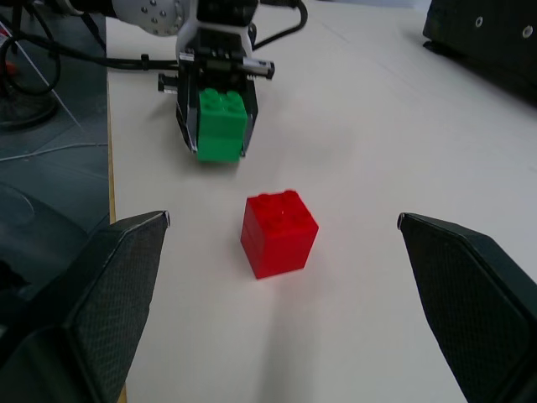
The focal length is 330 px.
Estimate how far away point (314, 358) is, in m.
0.16
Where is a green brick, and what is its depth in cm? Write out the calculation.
Position in the image: (222, 113)
Opposite edges: (220, 160), (224, 94)
Size in pixels = sqrt((224 - 220)**2 + (160 - 94)**2) = 66 px
Physical size ~ 4.6 cm
Depth = focal length * physical size / size in pixels = 330 * 4.6 / 66 = 23.0 cm
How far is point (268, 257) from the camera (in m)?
0.18
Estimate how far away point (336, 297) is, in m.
0.19
